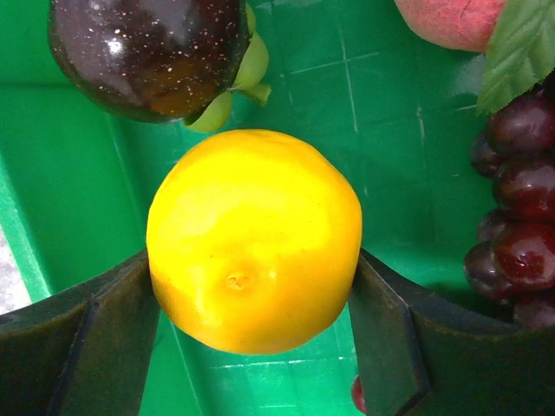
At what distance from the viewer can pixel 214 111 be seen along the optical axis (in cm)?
12.6

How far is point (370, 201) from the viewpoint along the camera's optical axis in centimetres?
16.5

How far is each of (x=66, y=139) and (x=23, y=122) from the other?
0.017m

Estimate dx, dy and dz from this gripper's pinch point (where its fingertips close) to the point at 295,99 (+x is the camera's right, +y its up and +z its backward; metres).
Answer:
(0.015, 0.064, -0.008)

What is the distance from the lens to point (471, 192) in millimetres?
158

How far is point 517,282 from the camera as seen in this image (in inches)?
4.45

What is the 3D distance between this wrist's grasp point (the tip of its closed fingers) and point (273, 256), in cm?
4.6

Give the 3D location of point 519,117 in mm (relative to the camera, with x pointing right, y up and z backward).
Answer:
(74, 28, -115)

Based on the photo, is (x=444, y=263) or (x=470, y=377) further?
(x=444, y=263)

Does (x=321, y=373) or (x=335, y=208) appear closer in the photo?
(x=335, y=208)

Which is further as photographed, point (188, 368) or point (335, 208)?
point (188, 368)

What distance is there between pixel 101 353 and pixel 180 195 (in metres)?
0.046

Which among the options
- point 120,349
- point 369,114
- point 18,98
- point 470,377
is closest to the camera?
point 470,377

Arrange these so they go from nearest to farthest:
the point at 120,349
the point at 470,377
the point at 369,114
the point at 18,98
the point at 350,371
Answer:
the point at 470,377 < the point at 120,349 < the point at 18,98 < the point at 369,114 < the point at 350,371

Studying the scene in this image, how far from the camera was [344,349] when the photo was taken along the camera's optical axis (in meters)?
0.188

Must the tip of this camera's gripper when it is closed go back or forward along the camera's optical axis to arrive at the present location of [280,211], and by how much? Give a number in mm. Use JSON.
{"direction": "back", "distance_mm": 45}

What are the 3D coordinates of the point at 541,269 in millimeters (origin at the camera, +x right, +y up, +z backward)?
(75, -18, -107)

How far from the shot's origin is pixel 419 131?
154 millimetres

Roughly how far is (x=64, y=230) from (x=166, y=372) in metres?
0.090

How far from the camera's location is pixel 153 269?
0.112 meters

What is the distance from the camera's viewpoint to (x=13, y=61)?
125 millimetres

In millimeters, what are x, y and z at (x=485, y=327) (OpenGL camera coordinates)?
(37, -21, -68)

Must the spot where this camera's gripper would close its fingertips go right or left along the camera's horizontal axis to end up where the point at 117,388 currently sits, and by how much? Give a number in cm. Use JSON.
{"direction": "left", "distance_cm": 3.0}

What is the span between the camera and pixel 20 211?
121 millimetres

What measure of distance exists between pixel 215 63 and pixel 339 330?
0.136 metres

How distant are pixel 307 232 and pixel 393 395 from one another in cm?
4.5
